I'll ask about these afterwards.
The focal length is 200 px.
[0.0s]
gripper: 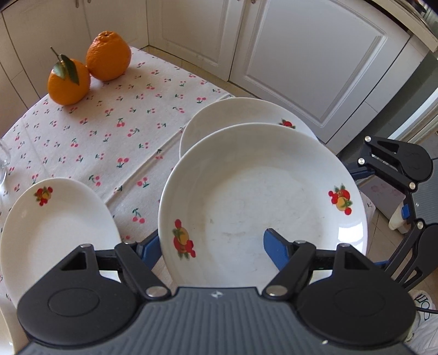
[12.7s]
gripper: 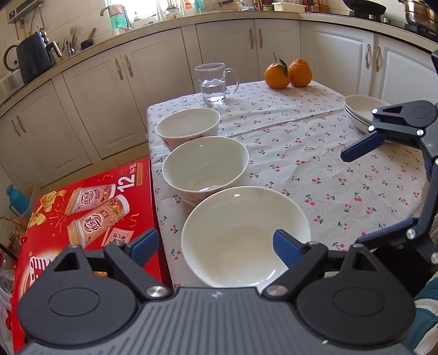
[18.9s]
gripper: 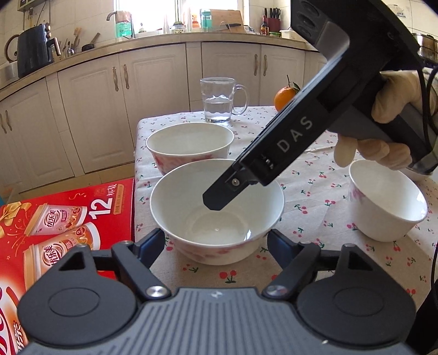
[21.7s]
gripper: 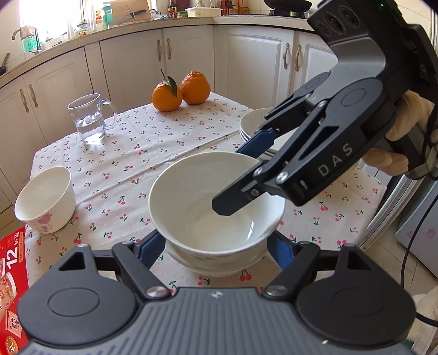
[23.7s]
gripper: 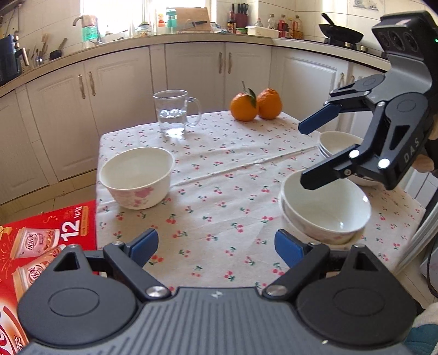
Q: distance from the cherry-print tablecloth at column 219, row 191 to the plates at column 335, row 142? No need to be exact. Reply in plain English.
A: The cherry-print tablecloth at column 219, row 191 and the plates at column 335, row 142 sit about 312 millimetres from each other.
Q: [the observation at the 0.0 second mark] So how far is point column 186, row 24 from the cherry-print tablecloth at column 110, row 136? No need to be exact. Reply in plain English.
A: The 3D distance between point column 186, row 24 and the cherry-print tablecloth at column 110, row 136 comes to 929 millimetres.
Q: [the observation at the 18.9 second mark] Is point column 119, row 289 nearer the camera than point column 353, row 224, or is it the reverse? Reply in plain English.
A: Comparing how far point column 119, row 289 and point column 353, row 224 are from the camera, the nearer is point column 119, row 289.
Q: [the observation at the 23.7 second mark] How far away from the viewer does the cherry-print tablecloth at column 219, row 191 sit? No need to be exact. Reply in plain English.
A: Relative to the camera, the cherry-print tablecloth at column 219, row 191 sits at a depth of 311 millimetres.
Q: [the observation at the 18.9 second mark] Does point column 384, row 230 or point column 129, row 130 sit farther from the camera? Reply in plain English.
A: Comparing point column 129, row 130 and point column 384, row 230, the more distant object is point column 129, row 130.
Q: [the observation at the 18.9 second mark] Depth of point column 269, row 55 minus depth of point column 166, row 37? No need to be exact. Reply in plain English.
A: The extra depth of point column 269, row 55 over point column 166, row 37 is 254 millimetres.
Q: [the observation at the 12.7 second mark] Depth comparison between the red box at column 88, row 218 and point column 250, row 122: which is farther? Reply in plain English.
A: From the camera's viewpoint, the farther of the red box at column 88, row 218 and point column 250, row 122 is point column 250, row 122.
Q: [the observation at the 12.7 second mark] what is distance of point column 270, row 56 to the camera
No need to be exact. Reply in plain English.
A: In camera coordinates, point column 270, row 56 has a depth of 1168 millimetres.
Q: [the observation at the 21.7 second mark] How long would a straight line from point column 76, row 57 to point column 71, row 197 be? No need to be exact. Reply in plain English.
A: The direct distance between point column 76, row 57 and point column 71, row 197 works out to 982 millimetres.
